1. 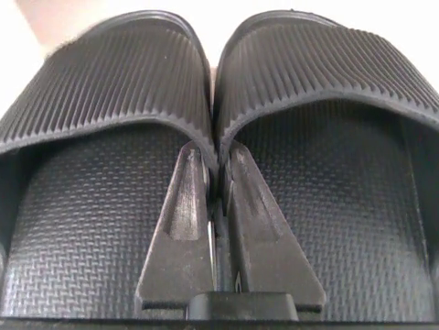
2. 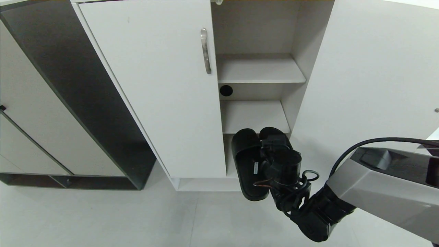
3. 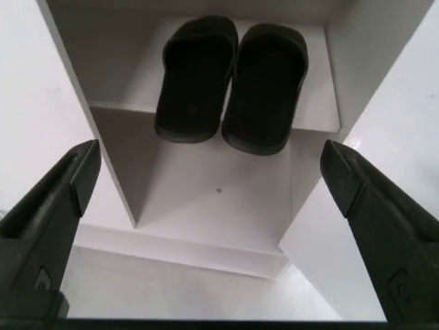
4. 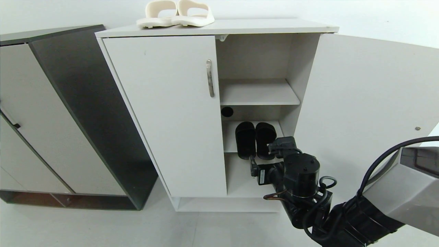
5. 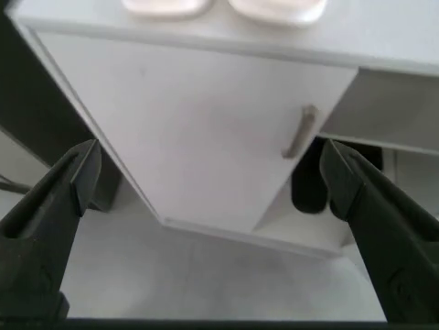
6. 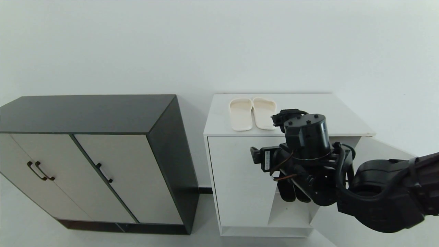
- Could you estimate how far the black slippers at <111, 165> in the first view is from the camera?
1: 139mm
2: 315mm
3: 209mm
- 1
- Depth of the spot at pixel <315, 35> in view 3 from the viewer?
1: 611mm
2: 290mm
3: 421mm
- 3
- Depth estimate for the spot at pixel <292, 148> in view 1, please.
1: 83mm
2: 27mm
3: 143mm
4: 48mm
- 3
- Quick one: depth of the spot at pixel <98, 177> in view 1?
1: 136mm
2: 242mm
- 1
